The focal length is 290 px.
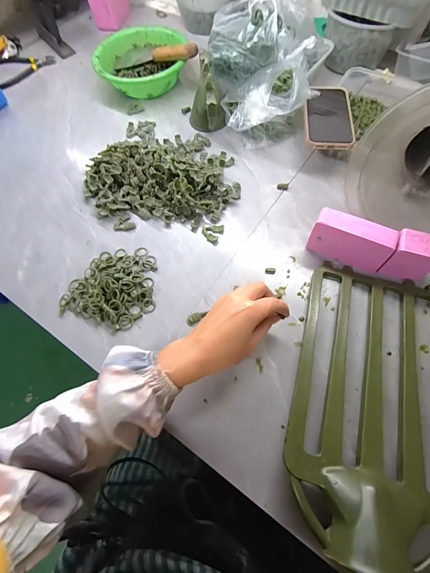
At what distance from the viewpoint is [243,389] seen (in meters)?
0.374

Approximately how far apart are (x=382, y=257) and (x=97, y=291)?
41.0cm

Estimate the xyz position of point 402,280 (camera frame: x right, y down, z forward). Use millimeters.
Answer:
(278, -8, 426)

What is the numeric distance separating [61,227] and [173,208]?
0.198 m

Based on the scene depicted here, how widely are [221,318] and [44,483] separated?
0.216m

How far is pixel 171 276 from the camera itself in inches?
17.72

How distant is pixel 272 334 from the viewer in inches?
15.76

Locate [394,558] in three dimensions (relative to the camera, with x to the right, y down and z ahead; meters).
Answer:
(0.157, 0.239, 0.251)

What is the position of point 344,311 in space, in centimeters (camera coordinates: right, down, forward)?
(17.9, 3.5, 39.6)

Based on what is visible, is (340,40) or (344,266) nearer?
(344,266)

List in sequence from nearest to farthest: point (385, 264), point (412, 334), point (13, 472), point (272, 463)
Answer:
1. point (13, 472)
2. point (272, 463)
3. point (412, 334)
4. point (385, 264)

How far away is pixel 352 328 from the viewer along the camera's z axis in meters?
0.404

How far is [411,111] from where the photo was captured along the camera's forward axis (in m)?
0.341

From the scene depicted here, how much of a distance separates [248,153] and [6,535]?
1.992ft

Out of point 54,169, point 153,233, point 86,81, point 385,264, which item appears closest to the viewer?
point 385,264

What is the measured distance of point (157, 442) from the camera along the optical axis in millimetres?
484

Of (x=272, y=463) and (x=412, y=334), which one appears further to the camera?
(x=412, y=334)

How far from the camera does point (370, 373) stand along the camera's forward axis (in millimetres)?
351

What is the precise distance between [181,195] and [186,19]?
575mm

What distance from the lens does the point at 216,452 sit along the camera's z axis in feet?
1.134

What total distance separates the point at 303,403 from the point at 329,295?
0.167 m

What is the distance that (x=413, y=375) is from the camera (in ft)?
1.157
